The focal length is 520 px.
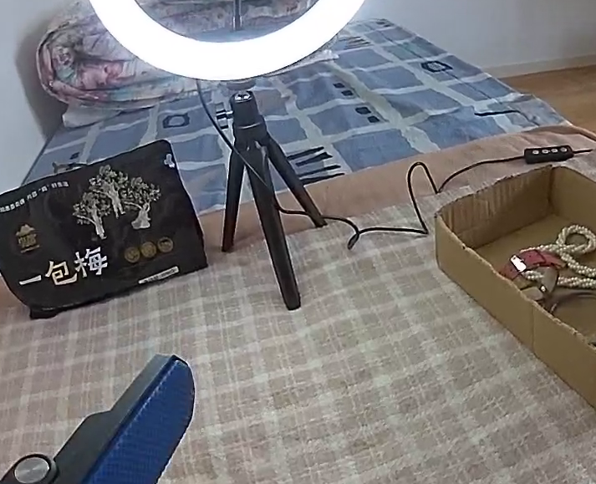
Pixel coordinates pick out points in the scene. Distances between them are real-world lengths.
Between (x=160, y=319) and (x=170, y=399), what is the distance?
411 millimetres

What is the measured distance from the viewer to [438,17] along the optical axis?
163.5cm

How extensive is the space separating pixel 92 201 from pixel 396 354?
33.5 centimetres

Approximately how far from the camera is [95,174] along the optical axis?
494mm

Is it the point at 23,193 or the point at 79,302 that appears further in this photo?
the point at 79,302

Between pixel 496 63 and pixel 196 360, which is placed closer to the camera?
pixel 196 360

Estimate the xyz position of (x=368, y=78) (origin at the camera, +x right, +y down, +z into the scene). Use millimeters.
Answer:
(140, -341, 1036)

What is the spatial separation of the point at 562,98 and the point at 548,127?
1.07 m

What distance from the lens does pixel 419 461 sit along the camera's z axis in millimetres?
326

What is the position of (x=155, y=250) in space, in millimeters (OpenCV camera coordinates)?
(-153, 10, 534)

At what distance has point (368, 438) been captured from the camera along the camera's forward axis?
352 millimetres

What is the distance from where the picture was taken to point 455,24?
1.66 meters

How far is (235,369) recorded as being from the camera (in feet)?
1.42

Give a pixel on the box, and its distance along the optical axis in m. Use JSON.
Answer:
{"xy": [568, 365], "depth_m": 0.330}

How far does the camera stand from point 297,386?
404 millimetres

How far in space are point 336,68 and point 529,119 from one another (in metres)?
0.51

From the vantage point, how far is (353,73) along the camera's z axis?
1.08 metres

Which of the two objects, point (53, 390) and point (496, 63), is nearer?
point (53, 390)
